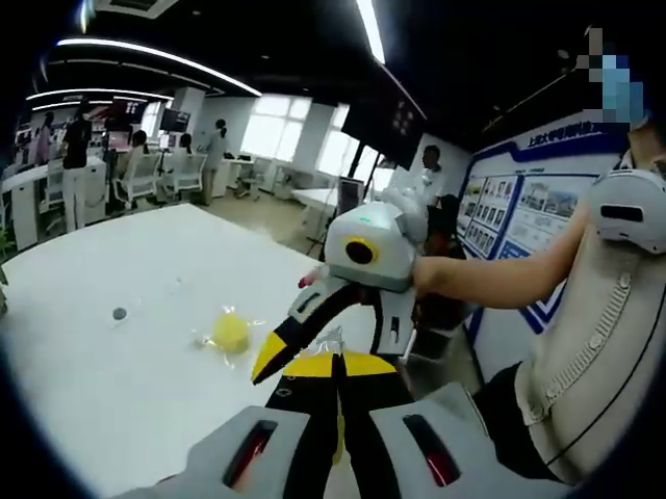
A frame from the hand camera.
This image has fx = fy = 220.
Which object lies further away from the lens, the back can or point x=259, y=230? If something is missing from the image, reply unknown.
unknown
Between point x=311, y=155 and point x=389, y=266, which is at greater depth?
Point x=311, y=155 lies farther out.
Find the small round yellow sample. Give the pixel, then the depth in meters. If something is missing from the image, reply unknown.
x=229, y=333, 0.38 meters
